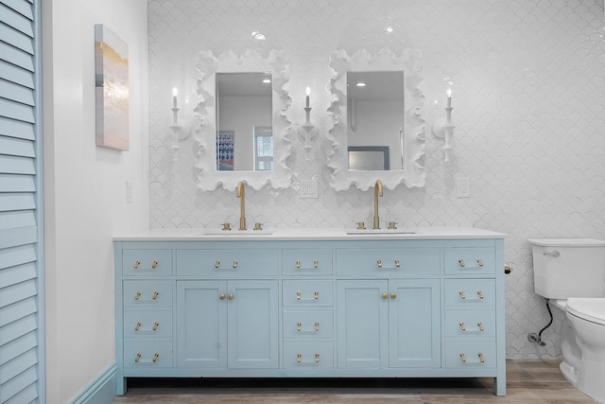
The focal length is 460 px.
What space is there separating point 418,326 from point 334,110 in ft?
4.53

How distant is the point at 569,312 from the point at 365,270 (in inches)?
43.0

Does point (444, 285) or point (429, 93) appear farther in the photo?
point (429, 93)

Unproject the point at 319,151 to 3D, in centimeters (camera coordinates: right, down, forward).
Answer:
(11, -32, 293)

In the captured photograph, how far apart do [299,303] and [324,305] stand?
0.14 metres

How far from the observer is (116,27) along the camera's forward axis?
97.7 inches

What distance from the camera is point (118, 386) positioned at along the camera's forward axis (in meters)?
2.44

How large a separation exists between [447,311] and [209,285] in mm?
1259

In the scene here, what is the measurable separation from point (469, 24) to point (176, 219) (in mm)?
2248

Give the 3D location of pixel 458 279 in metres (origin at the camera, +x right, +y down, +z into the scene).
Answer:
(0.81, 0.41, 2.40)

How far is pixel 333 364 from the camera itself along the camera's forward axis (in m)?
2.43

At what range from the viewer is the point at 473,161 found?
2924 millimetres

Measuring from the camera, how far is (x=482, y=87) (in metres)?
2.92

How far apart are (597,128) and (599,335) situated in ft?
4.44

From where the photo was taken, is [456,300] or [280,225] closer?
[456,300]

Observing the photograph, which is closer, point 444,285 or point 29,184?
point 29,184

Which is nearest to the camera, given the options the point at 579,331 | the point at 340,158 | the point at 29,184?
the point at 29,184

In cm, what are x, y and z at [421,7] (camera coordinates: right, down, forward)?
(76, -124, 294)

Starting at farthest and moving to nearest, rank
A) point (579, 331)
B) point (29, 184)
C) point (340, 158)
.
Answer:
point (340, 158) > point (579, 331) > point (29, 184)

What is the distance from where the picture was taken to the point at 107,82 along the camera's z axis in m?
2.28

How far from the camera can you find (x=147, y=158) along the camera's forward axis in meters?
2.93

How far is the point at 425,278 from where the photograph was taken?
2.41 meters

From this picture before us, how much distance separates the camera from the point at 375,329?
95.1 inches
